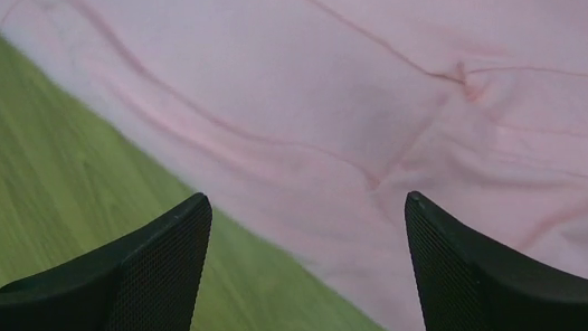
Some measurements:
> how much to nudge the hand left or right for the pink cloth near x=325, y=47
9 mm to the right
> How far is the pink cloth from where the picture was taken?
309 mm
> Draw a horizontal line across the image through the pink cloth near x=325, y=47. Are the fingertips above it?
no
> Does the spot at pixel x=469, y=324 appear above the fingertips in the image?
no
